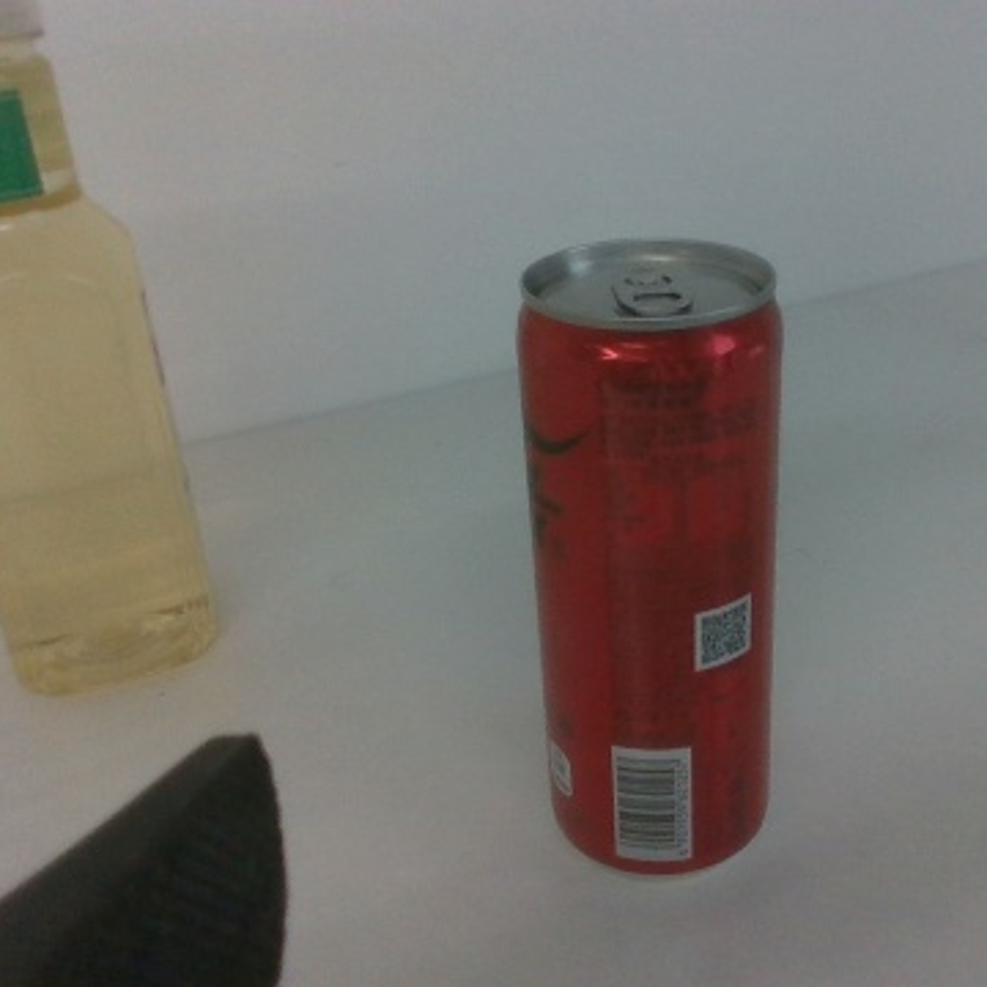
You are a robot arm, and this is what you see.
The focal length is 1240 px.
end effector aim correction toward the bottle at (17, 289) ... 6.5 in left, 0.2 in up
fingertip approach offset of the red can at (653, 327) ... 5.2 in
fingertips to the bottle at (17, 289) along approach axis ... 9.1 in
